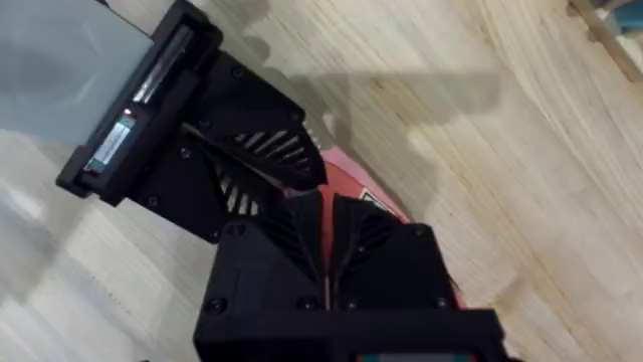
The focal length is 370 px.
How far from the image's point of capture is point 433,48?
278mm

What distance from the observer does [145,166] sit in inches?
6.84

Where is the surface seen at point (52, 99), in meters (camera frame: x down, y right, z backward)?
(-0.029, -0.102, -0.137)

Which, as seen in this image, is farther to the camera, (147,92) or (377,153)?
(377,153)

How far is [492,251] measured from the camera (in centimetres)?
30.5

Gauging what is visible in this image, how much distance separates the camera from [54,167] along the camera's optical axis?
0.971 feet

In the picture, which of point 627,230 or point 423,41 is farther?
point 627,230

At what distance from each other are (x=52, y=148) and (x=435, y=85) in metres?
0.306

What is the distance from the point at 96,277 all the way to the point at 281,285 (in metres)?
0.265

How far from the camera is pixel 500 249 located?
0.304 meters

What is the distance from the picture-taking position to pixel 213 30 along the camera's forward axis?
0.573 ft

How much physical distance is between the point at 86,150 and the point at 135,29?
5.5 centimetres

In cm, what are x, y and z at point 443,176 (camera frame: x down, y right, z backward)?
(0.1, 9.4, -29.4)

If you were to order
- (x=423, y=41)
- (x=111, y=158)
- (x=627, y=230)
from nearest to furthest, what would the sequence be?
(x=111, y=158) < (x=423, y=41) < (x=627, y=230)

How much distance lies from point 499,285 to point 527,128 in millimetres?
132

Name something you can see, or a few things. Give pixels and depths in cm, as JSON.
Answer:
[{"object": "bag", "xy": [352, 187], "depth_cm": 23.7}]

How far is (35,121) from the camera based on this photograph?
137 mm

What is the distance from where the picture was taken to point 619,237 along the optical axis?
302 millimetres
